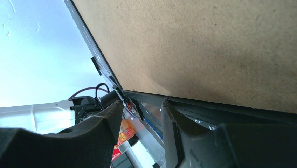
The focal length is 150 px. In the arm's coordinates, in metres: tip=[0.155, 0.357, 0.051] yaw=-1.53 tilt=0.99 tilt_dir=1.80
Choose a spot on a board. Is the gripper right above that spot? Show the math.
Board: pixel (193, 45)
Spot straight below the gripper: (164, 89)
Error right in the image ≈ 0.016 m
Error up in the image ≈ 0.075 m
Image right, in the arm's axes = (cos(yaw), sin(yaw)) = (cos(-1.53), sin(-1.53)) = (0.041, -0.999)
Image up, in the arm's axes = (-sin(yaw), cos(yaw)) = (0.999, 0.041)
Move = error right × image right + error up × image up = 0.016 × (0.041, -0.999) + 0.075 × (0.999, 0.041) = (0.076, -0.013) m
New position = tip + move = (0.155, 0.357) + (0.076, -0.013) = (0.231, 0.344) m
Length of the move = √(0.076² + (-0.013)²) = 0.077 m
Lined up (within 0.02 m)? 0.077 ≥ 0.02, so no
